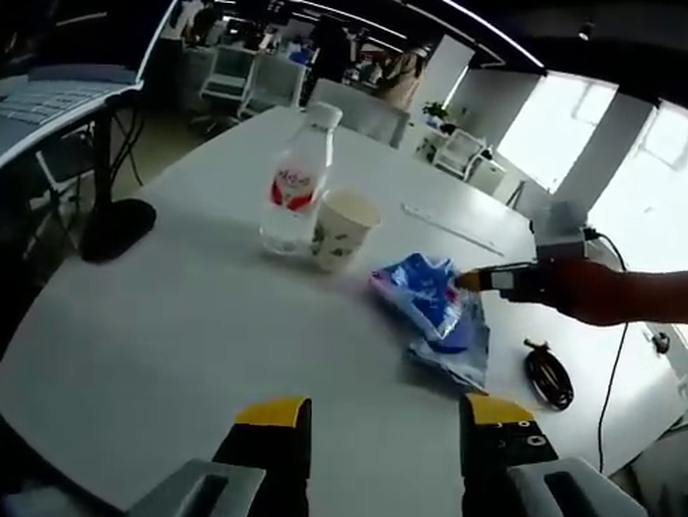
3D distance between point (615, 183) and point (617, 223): 0.45 m.
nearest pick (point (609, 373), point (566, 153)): Point (609, 373).
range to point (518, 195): 1.42 m.
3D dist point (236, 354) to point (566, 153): 3.92 m.
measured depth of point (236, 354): 0.22 m.
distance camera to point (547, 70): 2.99 m.
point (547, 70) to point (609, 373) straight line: 4.84 m.
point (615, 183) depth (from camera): 1.87 m.
